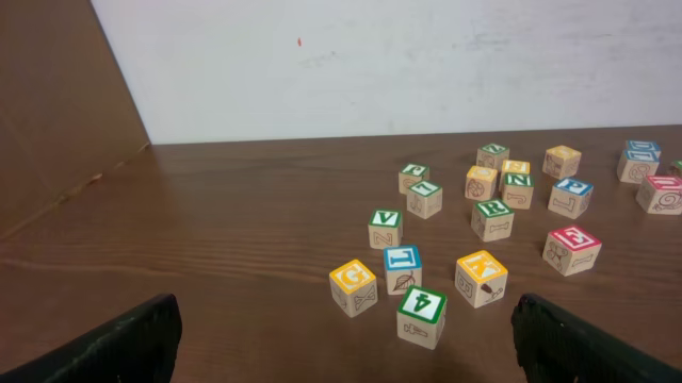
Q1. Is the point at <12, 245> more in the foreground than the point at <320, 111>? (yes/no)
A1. yes

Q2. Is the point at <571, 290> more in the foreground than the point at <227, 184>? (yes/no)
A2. yes

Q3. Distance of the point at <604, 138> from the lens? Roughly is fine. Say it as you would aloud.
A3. five hundred fourteen millimetres

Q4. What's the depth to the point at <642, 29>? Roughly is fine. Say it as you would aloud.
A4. four hundred seventy-seven millimetres

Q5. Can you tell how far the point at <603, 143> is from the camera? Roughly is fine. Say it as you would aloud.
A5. five hundred five millimetres

